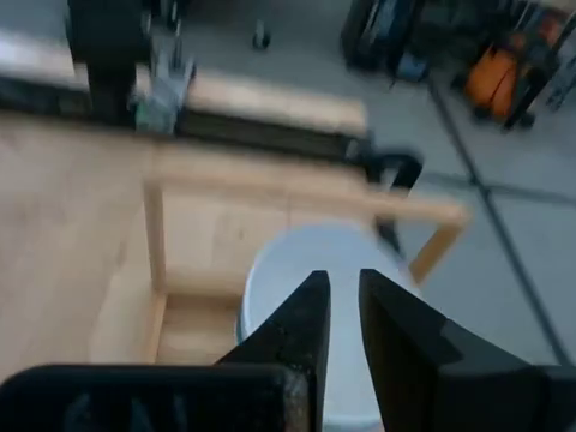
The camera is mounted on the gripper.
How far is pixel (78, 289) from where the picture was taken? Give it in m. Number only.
0.376
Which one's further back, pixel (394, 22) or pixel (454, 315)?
pixel (394, 22)
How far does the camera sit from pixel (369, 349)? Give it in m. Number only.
0.091
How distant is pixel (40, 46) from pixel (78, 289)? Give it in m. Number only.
0.453
